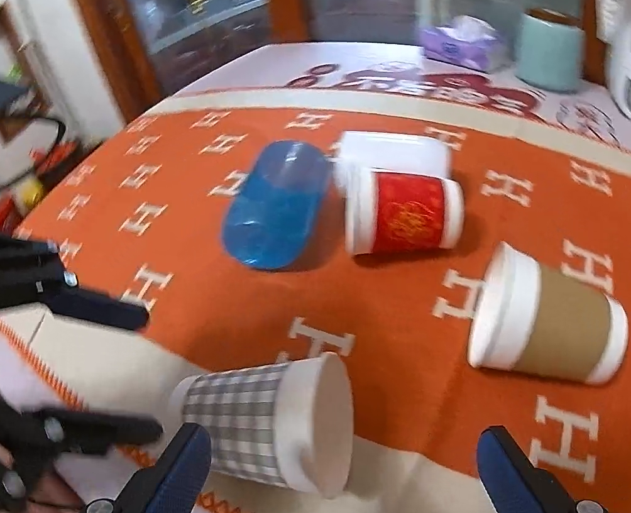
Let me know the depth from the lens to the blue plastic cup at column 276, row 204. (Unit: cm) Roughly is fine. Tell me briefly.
Its depth is about 30 cm.
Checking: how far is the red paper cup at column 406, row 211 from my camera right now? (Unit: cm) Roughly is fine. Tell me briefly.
Maybe 27 cm.
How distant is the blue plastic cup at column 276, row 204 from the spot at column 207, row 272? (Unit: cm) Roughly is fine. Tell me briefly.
Close to 9 cm.
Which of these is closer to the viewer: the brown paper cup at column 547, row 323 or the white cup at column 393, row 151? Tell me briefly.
The nearer one is the brown paper cup.
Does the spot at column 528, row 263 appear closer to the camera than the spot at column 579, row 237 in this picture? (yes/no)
yes
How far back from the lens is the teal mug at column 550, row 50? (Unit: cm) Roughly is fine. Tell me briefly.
About 47 cm from the camera.
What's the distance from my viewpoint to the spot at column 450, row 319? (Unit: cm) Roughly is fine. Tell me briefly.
It's about 25 cm away.
